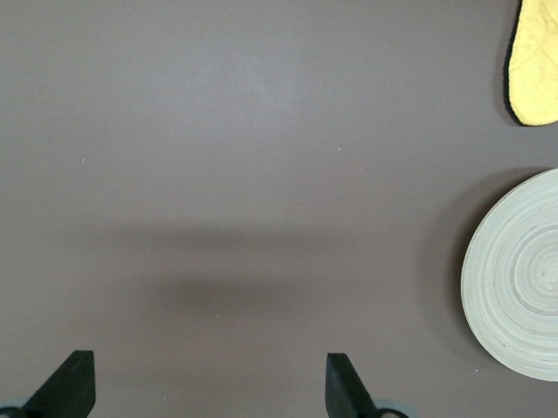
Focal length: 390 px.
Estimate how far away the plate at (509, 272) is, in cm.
54.3
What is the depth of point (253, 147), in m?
0.52
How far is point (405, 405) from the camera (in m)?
0.57
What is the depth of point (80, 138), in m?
0.51
